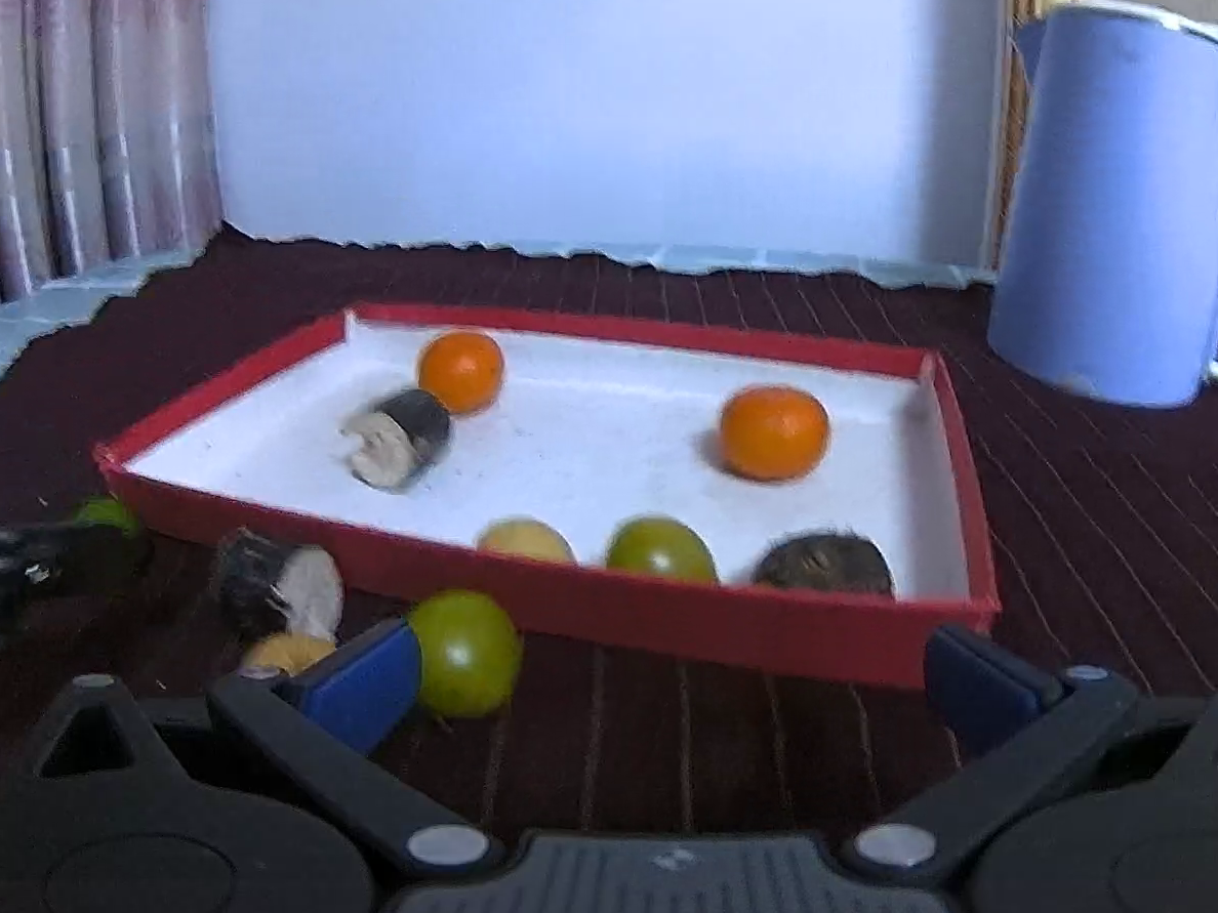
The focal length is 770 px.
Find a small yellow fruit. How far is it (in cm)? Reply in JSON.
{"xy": [517, 536], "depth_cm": 22.4}
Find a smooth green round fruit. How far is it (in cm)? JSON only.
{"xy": [471, 642], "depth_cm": 18.2}
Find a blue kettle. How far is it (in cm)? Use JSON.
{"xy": [1114, 296], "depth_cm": 38.0}
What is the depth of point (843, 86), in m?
0.81
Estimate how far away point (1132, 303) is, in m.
0.38
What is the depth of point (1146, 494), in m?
0.30
